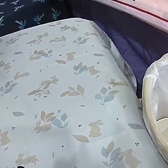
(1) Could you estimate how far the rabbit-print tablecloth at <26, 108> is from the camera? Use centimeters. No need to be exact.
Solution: 27 centimeters
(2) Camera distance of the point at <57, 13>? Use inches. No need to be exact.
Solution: 31 inches
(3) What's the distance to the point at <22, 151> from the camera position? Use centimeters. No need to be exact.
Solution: 22 centimeters
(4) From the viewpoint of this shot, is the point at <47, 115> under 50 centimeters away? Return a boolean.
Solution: true
